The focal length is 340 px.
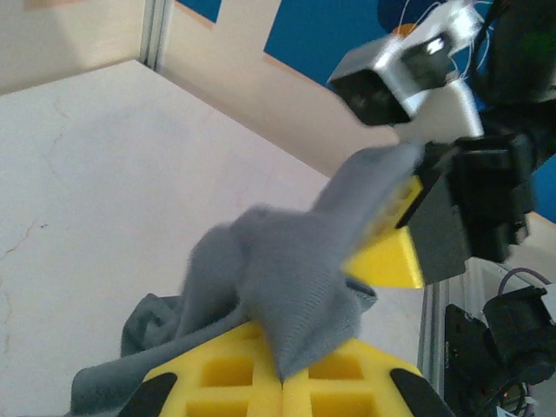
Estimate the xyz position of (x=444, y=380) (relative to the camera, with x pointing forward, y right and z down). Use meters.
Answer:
(0.439, 0.215, 0.225)

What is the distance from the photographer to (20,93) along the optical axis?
51.1 cm

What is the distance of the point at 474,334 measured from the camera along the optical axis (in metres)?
0.47

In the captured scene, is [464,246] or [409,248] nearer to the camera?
[409,248]

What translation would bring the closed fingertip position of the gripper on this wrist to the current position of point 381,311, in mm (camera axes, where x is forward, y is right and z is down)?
(395, 147, 113)

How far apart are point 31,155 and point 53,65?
205mm

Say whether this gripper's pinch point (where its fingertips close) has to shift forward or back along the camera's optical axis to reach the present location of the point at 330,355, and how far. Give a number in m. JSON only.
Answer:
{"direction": "back", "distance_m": 0.021}

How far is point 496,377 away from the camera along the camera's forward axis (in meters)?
0.41

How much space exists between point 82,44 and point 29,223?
0.37m

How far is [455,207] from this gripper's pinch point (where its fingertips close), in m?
0.12

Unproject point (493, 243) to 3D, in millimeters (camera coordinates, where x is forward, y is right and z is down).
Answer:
(179, 114, 19)

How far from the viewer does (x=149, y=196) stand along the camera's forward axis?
47.1cm

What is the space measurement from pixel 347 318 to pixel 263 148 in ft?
1.96

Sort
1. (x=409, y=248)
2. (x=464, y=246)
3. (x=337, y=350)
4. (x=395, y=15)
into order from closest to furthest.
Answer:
(x=337, y=350) < (x=409, y=248) < (x=464, y=246) < (x=395, y=15)

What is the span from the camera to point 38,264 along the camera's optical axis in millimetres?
352

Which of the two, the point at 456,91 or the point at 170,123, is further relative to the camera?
the point at 170,123

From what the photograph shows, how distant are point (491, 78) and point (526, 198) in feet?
0.29

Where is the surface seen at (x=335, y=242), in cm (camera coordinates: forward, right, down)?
(9.3, 1.6, 0.9)

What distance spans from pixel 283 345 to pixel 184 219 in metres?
0.42

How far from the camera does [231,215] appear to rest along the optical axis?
19.94 inches

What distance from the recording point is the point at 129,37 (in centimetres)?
67.3

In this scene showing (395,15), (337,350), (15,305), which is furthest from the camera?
(395,15)

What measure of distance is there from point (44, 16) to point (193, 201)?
349 millimetres

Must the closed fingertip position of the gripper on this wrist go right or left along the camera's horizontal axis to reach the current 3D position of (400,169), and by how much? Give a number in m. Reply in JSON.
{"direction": "right", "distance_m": 0.045}

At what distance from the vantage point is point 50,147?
463 millimetres

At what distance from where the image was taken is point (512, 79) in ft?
0.66

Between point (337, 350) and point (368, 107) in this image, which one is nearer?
point (337, 350)
